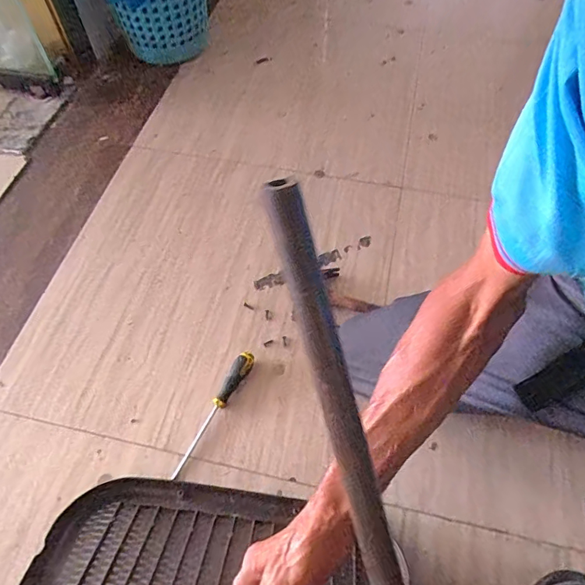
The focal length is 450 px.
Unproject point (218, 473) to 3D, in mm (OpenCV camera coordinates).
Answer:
(-102, 252, 623)

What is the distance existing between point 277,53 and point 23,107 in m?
0.635

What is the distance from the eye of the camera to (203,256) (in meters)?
0.819

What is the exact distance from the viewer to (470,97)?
1.039 meters

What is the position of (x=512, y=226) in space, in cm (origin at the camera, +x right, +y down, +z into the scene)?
(15.0, -4.5, 30.5)

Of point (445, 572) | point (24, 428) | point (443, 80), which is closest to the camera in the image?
point (445, 572)

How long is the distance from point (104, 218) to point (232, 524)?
0.603 meters

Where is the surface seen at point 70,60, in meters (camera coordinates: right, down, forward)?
(-0.519, -0.542, 1.048)

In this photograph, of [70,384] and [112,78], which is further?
[112,78]

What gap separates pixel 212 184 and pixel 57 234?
1.039 feet

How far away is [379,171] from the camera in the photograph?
0.924m

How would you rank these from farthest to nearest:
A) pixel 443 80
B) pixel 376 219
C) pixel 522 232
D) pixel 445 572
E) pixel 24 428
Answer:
1. pixel 443 80
2. pixel 376 219
3. pixel 24 428
4. pixel 445 572
5. pixel 522 232

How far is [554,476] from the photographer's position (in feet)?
1.988

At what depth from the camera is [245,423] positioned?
2.163 feet

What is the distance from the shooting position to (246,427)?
656 millimetres

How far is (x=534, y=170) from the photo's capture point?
0.289 metres

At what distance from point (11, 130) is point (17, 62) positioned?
16.7cm

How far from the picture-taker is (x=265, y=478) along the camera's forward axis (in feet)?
2.031

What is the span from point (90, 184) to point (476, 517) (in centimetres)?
91.8

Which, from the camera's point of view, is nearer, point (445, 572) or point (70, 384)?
point (445, 572)

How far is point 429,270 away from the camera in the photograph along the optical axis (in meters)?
0.783

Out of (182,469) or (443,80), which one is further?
(443,80)

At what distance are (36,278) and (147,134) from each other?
37.8 centimetres
